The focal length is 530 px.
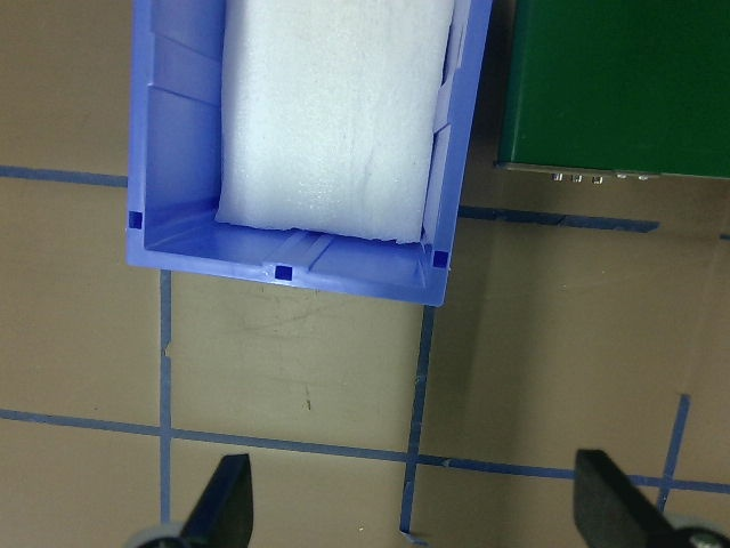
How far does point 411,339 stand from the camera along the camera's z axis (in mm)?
496

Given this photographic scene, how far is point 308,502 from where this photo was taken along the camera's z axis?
0.544 metres

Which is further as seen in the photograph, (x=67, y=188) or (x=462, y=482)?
(x=462, y=482)

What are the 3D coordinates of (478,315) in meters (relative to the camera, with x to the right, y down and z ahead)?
(0.094, 0.038, 0.486)

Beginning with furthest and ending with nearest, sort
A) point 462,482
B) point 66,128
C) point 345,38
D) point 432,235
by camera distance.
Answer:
point 462,482 > point 66,128 > point 345,38 > point 432,235

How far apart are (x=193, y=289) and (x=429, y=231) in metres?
0.246

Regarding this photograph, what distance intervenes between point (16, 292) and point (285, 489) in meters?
0.323

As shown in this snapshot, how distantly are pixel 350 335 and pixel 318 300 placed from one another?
0.144 feet

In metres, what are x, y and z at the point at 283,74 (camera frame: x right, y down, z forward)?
(-0.072, -0.156, 0.417)

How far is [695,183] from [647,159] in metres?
0.106

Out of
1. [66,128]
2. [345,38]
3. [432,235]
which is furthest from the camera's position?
[66,128]

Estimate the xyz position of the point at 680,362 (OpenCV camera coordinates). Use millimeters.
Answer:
(280, 81, 487)

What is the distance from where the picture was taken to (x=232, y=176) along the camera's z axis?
0.436 meters

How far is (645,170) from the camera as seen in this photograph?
37.7 centimetres

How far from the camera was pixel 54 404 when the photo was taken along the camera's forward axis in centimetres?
53.3

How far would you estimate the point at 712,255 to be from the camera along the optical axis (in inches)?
18.17

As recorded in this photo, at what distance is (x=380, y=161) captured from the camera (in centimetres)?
42.7

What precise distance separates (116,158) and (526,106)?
34.7 centimetres

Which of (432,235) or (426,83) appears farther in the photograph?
(426,83)

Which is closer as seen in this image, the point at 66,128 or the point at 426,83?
the point at 426,83

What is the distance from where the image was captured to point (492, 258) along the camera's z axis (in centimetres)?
47.3

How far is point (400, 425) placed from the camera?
51.7cm

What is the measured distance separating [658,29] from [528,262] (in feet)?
0.655
